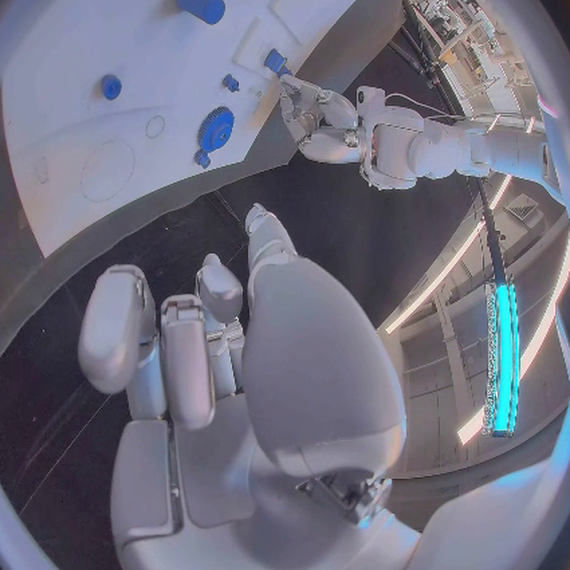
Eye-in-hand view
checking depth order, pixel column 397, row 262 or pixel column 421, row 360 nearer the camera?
Pixel column 397, row 262 is in front.
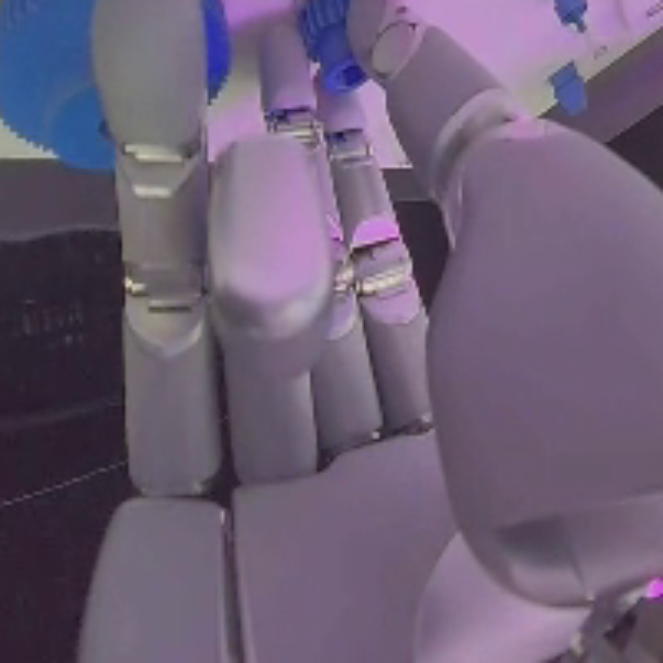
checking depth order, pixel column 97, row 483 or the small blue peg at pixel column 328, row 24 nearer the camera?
The small blue peg at pixel column 328, row 24 is in front.
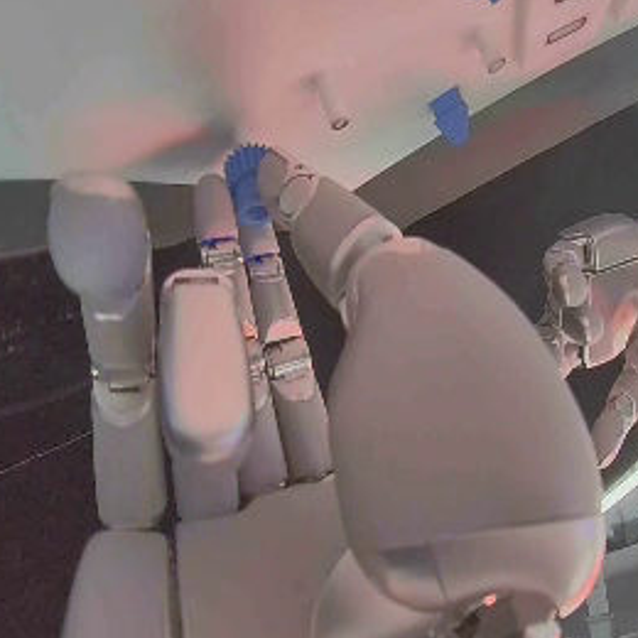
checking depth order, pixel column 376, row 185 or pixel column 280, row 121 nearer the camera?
Pixel column 280, row 121 is in front.
